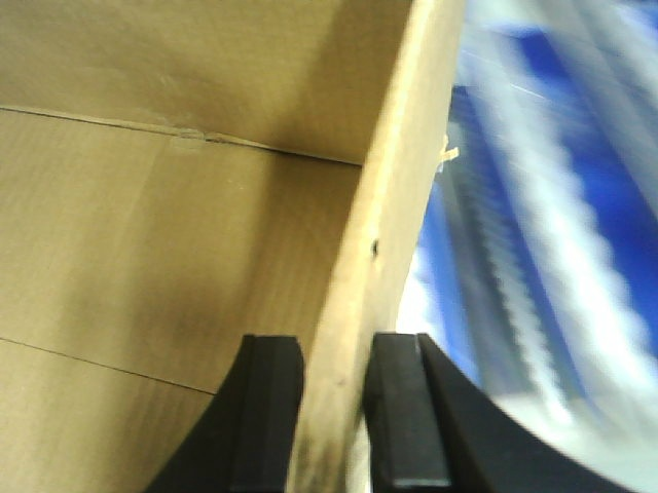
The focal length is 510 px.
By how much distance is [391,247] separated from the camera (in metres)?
0.139

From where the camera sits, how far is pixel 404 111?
126 millimetres

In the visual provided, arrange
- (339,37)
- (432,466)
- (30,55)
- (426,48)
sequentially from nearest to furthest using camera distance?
(432,466)
(426,48)
(339,37)
(30,55)

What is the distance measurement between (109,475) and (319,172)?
0.211 m

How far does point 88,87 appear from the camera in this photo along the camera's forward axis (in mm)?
326

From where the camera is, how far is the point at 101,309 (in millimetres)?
307

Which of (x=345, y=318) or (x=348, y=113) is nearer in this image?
(x=345, y=318)

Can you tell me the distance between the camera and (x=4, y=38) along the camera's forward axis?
11.24 inches

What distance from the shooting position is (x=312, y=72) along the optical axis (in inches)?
10.25

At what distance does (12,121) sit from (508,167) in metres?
0.396

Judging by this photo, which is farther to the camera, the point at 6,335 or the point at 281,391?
the point at 6,335

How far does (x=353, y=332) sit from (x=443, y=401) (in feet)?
0.067

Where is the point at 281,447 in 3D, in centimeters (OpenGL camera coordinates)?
(-0.7, -3.3, -7.8)

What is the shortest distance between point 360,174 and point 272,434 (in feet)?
0.878

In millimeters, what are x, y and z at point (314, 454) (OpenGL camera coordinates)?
(-2, -39, -88)

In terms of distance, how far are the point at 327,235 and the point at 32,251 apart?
0.192 meters

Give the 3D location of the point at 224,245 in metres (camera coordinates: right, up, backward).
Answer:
(-0.065, -0.010, -0.316)

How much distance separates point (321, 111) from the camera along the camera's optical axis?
28.5cm

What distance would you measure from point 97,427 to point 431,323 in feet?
0.709

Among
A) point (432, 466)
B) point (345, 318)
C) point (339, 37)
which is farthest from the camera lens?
point (339, 37)

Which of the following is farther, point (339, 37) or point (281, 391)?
point (339, 37)

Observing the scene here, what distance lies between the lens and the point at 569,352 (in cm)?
33.6

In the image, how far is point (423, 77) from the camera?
148 mm
